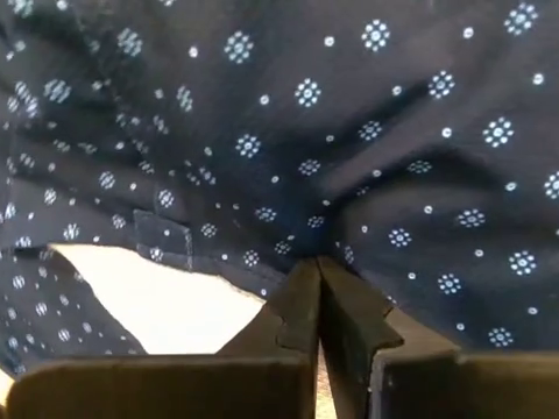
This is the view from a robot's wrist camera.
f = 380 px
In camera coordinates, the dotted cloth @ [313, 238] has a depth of 114 mm.
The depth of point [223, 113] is 103 mm.
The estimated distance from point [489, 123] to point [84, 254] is 148 mm.
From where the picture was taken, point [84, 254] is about 152 mm away.
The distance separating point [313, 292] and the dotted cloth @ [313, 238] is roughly 34 mm.
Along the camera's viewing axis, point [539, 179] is 86 mm out.
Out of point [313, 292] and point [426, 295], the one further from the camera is point [426, 295].
